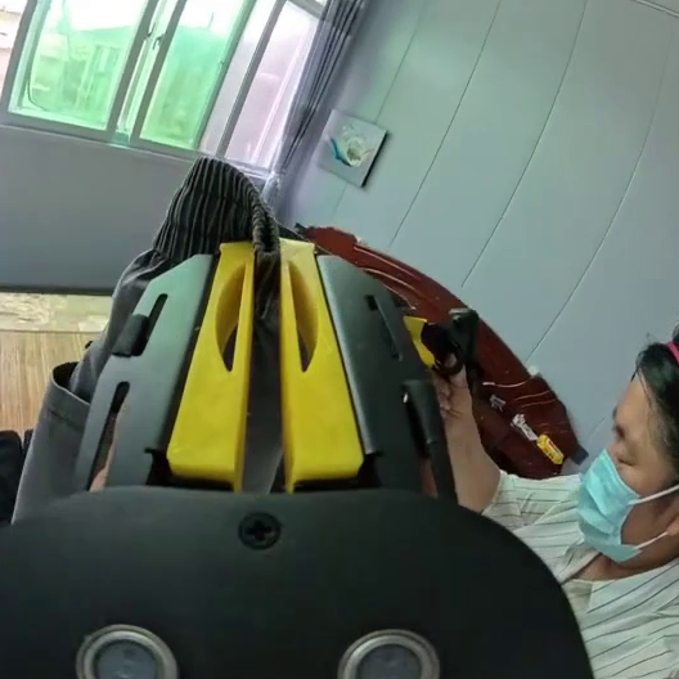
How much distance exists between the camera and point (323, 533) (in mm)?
56

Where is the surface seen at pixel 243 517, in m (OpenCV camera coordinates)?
(-0.014, 0.029, 0.055)

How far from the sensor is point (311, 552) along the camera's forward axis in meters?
0.053

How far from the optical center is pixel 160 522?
0.166 feet

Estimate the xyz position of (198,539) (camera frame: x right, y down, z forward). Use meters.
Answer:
(-0.020, 0.032, 0.051)

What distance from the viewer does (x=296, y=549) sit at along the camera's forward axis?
0.053m

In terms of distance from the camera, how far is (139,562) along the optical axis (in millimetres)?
46

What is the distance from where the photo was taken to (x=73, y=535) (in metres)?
0.045

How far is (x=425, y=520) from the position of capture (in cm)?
6.0

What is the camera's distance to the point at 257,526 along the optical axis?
5.7cm

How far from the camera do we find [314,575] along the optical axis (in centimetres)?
5.1
